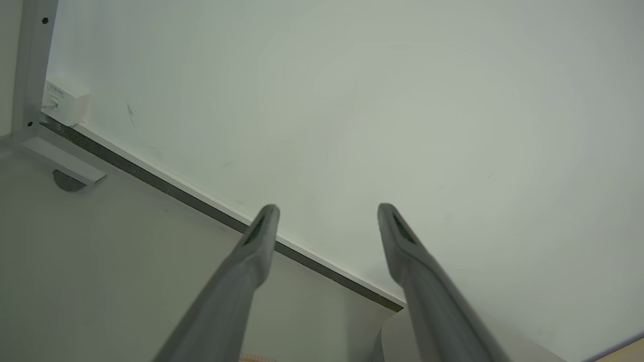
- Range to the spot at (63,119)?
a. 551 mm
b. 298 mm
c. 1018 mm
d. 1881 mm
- a
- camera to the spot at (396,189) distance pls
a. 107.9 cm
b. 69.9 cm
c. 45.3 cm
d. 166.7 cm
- b
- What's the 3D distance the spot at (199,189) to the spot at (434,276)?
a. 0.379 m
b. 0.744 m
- b
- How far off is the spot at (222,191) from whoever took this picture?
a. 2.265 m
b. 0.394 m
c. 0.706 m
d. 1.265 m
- c
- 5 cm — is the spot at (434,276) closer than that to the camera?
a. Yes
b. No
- b
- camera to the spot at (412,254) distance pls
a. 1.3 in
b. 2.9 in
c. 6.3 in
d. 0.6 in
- b
